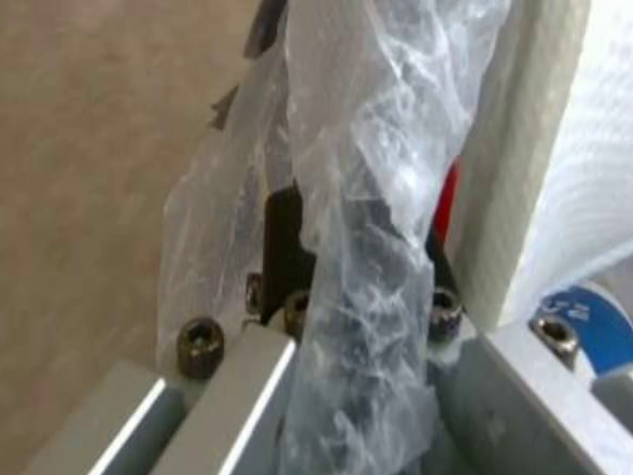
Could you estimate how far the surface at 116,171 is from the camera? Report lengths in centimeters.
44.0 cm

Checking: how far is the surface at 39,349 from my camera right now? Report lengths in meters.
0.383 m

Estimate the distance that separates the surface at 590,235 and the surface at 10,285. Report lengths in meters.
0.385 m

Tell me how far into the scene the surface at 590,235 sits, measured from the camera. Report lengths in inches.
6.1 in

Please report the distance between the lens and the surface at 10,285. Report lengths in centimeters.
38.3 cm

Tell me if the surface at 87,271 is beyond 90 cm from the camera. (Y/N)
N

